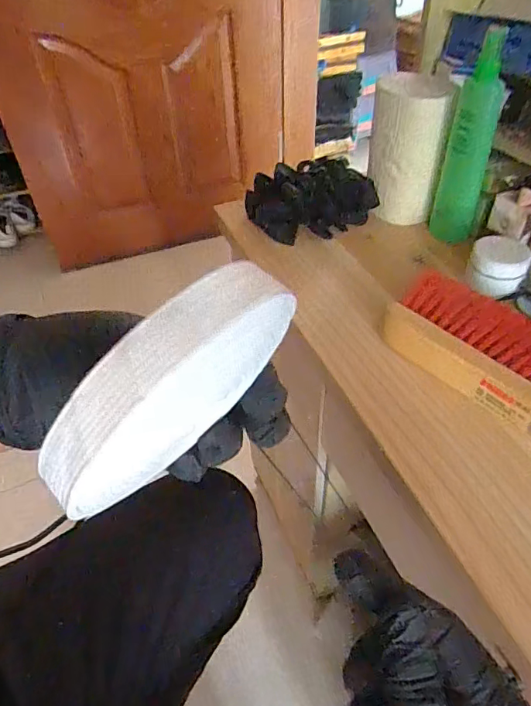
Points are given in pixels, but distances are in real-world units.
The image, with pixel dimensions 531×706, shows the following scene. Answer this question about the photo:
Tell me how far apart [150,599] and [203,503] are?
0.339ft

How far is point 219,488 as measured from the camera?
53.0 centimetres

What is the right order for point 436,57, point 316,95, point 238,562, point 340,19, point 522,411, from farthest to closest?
1. point 340,19
2. point 316,95
3. point 436,57
4. point 238,562
5. point 522,411

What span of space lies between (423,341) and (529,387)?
8.6 cm

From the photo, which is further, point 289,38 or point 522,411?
point 289,38

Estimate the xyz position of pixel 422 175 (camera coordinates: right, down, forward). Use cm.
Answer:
(17.8, -20.1, 55.4)

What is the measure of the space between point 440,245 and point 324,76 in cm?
182.9

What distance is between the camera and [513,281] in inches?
18.84

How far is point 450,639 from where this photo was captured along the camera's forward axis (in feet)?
0.615

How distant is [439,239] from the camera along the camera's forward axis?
562 mm

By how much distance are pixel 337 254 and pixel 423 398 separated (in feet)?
0.682

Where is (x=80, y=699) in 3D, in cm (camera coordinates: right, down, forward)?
(-14.7, 27.5, 38.9)

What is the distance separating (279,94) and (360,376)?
69.90 inches

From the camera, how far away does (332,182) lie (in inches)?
23.13

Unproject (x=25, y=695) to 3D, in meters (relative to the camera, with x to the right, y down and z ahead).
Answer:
(-0.178, 0.255, 0.365)

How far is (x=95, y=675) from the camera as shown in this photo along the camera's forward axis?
1.327ft

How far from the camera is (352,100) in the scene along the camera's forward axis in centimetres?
212.5

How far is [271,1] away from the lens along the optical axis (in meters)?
1.590

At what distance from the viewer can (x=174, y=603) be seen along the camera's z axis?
0.460 metres

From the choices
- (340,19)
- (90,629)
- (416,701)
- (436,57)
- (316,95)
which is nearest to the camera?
(416,701)

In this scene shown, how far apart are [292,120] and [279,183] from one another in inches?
65.52

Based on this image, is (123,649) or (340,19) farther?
(340,19)

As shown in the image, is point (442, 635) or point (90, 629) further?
point (90, 629)
